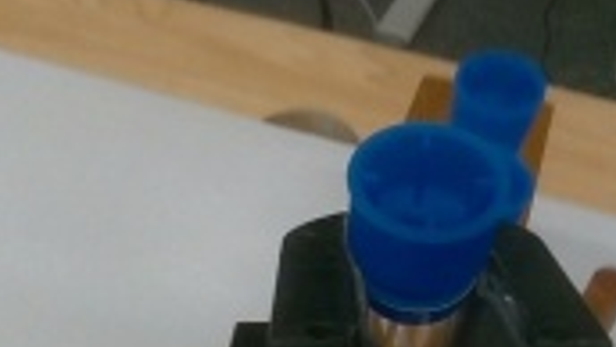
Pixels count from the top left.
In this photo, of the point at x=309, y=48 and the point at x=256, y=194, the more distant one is the point at x=309, y=48.
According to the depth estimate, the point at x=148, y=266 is 26.9 cm from the camera.
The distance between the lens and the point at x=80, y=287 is 26.2 cm.
